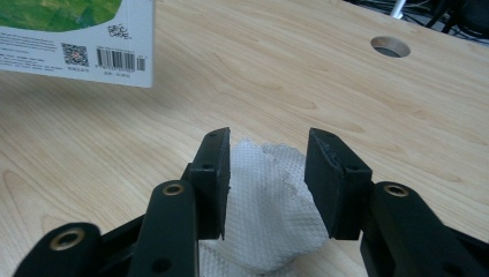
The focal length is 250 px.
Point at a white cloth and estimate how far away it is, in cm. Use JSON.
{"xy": [276, 229], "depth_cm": 14.0}
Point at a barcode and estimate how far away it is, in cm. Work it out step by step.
Pixel: (114, 60)
Edges: (97, 58), (144, 64)
Span in pixels = √((144 - 97)² + (64 - 58)²) = 47 px
Actual span ≈ 3.3 cm
Distance from the camera = focal length · actual span / span in pixels = 250 · 3.3 / 47 = 17.6 cm
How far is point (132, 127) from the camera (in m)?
0.228
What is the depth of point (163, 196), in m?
0.067
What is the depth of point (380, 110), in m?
0.253
